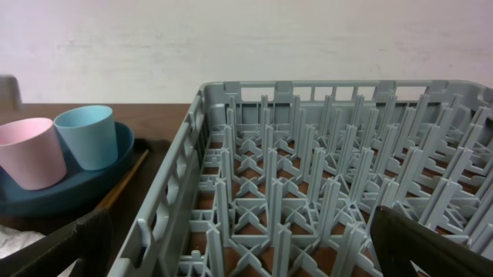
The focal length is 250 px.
Q1. Relative to where the hand is now, is the wooden chopstick at (108,200) left or right?
A1. My answer: left.

Q2. Please say if the light blue cup at (82,129) is on the left or right of the tool.
A2. It's left for the light blue cup at (82,129).

Q3. What is the remaining forward travel for the fingers to reach the light blue cup at (82,129), in m?
A3. Around 0.23 m forward.

Q4. What's the forward offset of the wooden chopstick at (108,200) from the fingertips along the tool axis, in m?
A4. 0.19 m.

